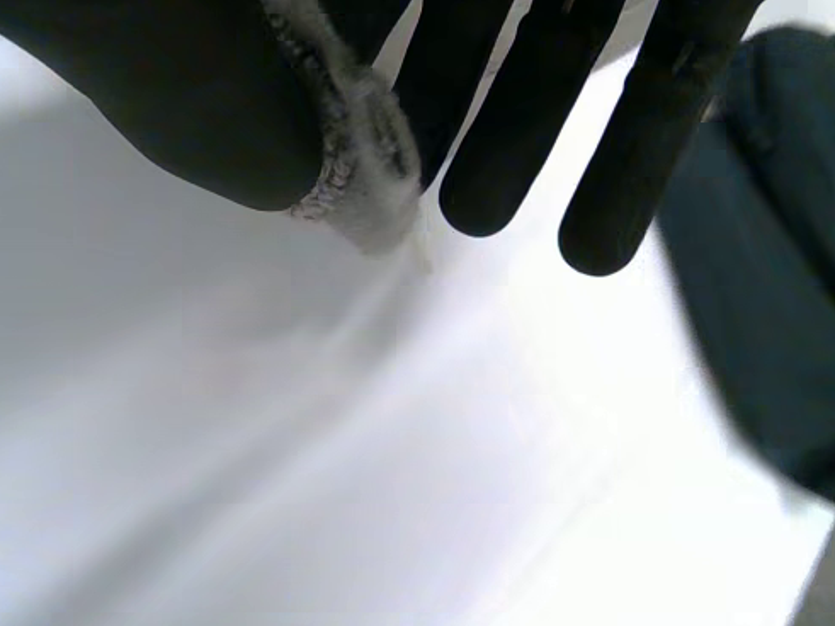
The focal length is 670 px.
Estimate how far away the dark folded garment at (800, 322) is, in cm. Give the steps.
True size ≈ 21.2 cm
Edges: (800, 28), (800, 485)
Apparent size = 485 − 28 = 457 px
Depth = focal length × true size ÷ apparent size = 670 × 21.2 ÷ 457 = 31.1 cm
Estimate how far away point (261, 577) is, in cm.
18.6
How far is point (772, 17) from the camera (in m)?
0.42
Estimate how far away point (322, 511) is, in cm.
19.8
